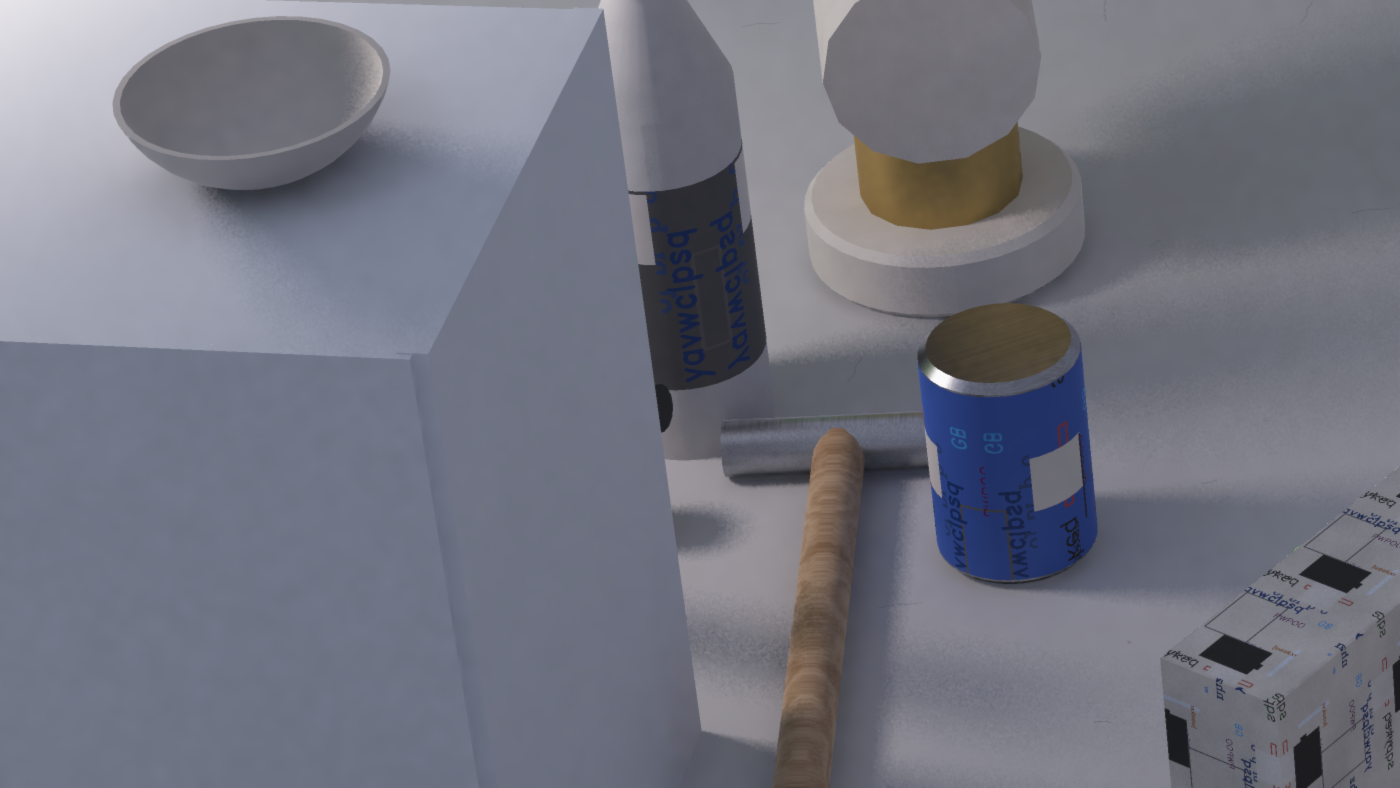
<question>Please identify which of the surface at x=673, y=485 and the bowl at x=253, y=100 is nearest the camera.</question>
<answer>The bowl at x=253, y=100 is nearer.</answer>
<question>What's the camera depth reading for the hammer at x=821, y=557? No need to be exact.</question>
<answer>Approximately 283 cm.</answer>
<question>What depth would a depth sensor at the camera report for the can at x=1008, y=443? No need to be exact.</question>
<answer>That's 279 cm.</answer>
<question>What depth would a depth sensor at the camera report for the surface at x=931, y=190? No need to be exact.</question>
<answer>302 cm.</answer>
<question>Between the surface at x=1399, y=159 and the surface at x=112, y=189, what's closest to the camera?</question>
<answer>The surface at x=112, y=189 is closer.</answer>
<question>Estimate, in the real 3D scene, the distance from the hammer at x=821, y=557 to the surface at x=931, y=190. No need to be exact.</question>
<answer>The distance is about 27 cm.</answer>
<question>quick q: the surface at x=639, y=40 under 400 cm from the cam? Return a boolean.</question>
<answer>true</answer>
